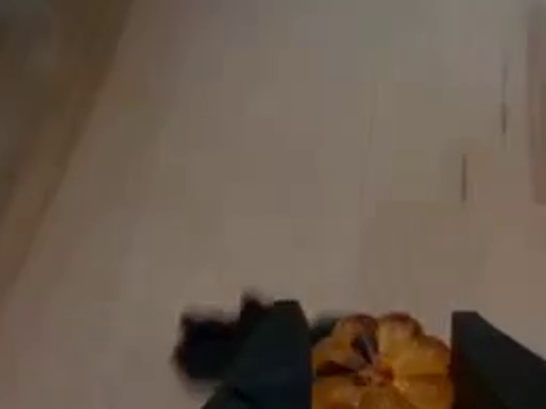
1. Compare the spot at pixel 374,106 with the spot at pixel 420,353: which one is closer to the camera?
The spot at pixel 420,353
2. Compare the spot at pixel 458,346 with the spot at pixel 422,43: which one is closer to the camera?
The spot at pixel 458,346
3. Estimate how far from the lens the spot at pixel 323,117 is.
Approximately 165 mm
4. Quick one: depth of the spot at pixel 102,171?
Approximately 160 mm
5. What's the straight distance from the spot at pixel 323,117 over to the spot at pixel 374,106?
Approximately 13 mm
